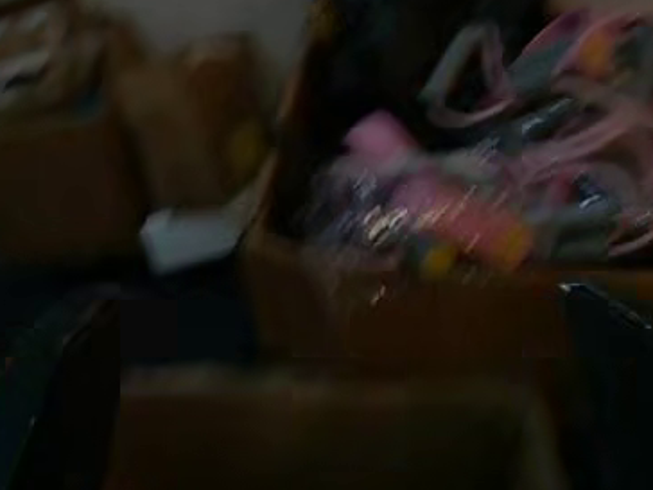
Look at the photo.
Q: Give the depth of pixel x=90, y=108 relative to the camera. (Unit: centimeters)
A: Roughly 96.3cm.
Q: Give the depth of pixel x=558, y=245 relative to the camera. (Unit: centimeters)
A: Roughly 68.8cm.
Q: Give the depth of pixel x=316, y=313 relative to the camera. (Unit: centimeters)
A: Roughly 73.8cm.
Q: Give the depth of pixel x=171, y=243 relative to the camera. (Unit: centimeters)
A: Roughly 104.2cm.
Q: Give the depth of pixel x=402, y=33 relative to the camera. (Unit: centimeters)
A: Roughly 80.2cm.
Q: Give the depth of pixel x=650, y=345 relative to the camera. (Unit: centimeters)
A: Roughly 8.8cm.
